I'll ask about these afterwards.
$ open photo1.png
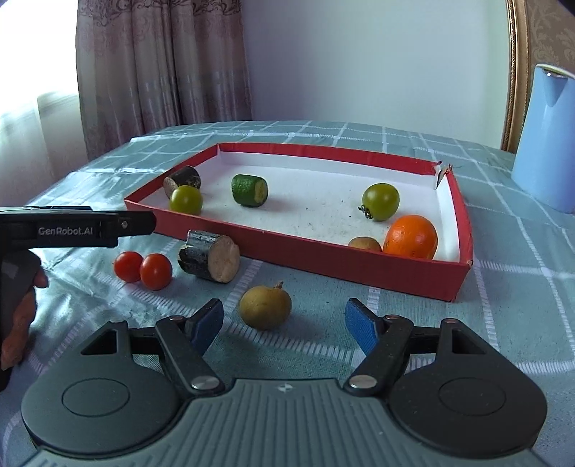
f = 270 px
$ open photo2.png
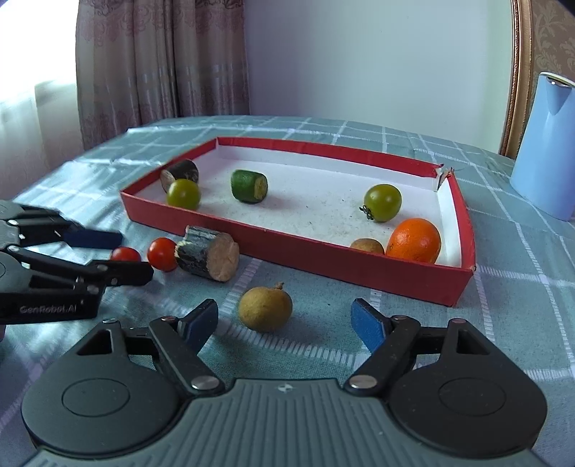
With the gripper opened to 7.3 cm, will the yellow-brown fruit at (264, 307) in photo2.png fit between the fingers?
Yep
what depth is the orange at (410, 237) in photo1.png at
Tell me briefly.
Roughly 16.0 cm.
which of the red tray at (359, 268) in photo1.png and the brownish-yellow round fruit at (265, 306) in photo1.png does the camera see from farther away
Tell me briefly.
I'd go with the red tray.
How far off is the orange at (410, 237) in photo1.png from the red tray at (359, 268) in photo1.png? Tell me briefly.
Looks like 3.9 cm.
